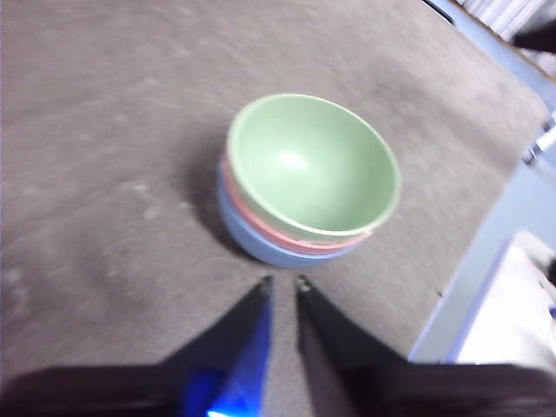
The remaining forward travel before the fingers are even with the green bowl at 315,171 is 28.9 cm.
Relative to the end effector, the green bowl at 315,171 falls on the right.
Only counting the approach direction, the blue bowl at 248,238 is forward of the fingertip plane by 18.2 cm.
